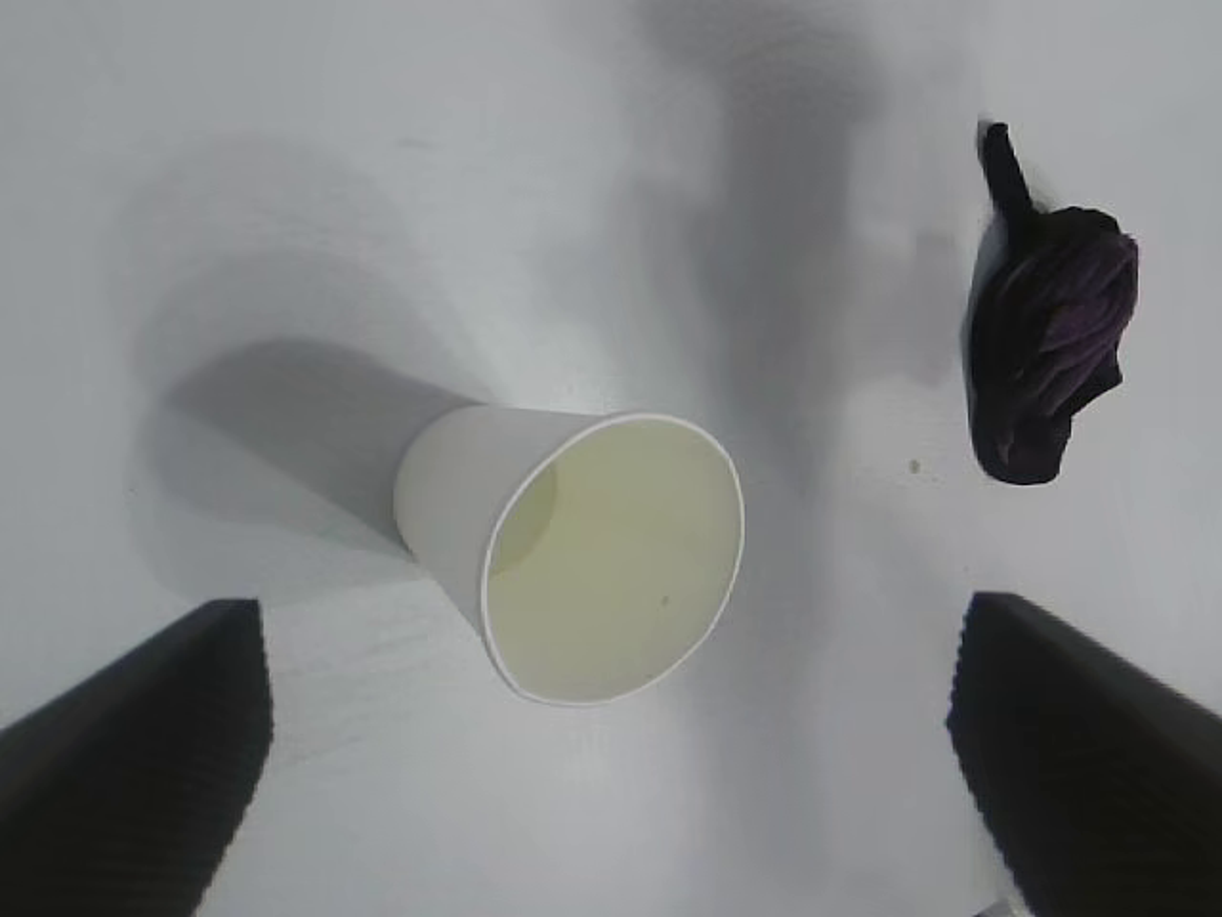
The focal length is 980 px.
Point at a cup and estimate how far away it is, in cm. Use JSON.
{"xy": [579, 535], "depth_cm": 27.8}
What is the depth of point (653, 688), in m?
0.33
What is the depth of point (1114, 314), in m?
0.38
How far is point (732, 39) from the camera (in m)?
0.31
